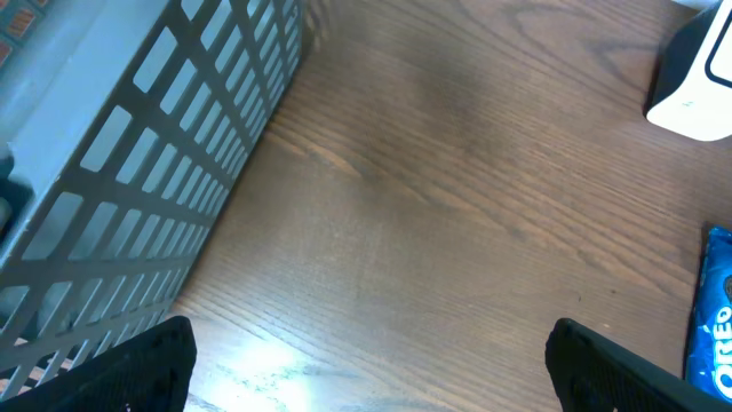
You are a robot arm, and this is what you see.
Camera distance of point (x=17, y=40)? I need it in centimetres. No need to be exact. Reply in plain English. Point (x=17, y=40) sits 34cm from the camera.
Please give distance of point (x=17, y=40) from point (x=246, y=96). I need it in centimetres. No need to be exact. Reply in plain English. The distance from point (x=17, y=40) to point (x=246, y=96) is 27cm.
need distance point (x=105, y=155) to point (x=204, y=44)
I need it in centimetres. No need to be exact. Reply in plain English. The direct distance between point (x=105, y=155) and point (x=204, y=44) works out to 7cm.
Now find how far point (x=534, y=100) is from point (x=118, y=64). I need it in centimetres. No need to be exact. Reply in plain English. The distance from point (x=118, y=64) to point (x=534, y=100) is 41cm.
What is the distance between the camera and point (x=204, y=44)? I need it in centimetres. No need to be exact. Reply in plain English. Point (x=204, y=44) lies at roughly 17cm from the camera.
